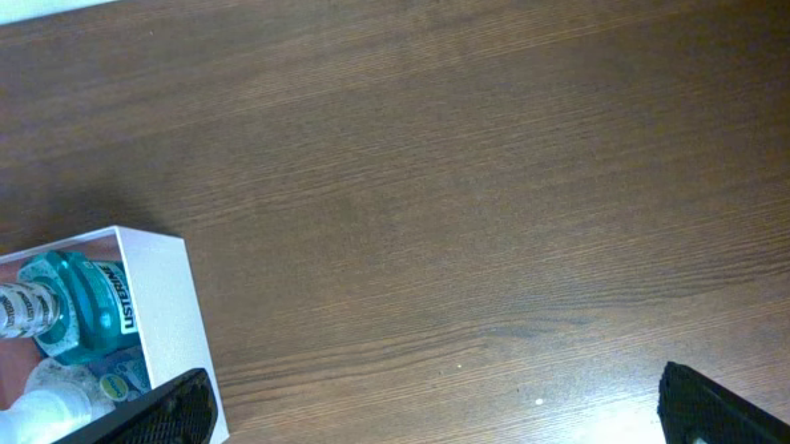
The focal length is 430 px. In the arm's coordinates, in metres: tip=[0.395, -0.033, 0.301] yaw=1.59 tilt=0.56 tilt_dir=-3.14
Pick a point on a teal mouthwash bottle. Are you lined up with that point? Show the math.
Teal mouthwash bottle: at (67, 305)
Going straight down, the gripper lands at: (419, 316)
Gap right in the picture ≈ -0.229 m
Gap up in the picture ≈ 0.012 m
Picture right, in the arm's axes = (cos(yaw), sin(yaw)) = (cos(1.59), sin(1.59)) = (-0.019, 1.000)
Picture up, in the arm's axes = (-sin(yaw), cos(yaw)) = (-1.000, -0.019)
Move = gap right * picture right + gap up * picture up = -0.229 * (-0.019, 1.000) + 0.012 * (-1.000, -0.019) = (-0.008, -0.229) m
Goal = tip + move = (0.395, -0.033) + (-0.008, -0.229) = (0.387, -0.262) m
Length of the move = sqrt((-0.008)^2 + (-0.229)^2) = 0.229 m
Lined up (within 0.02 m)? 0.229 >= 0.02, so no
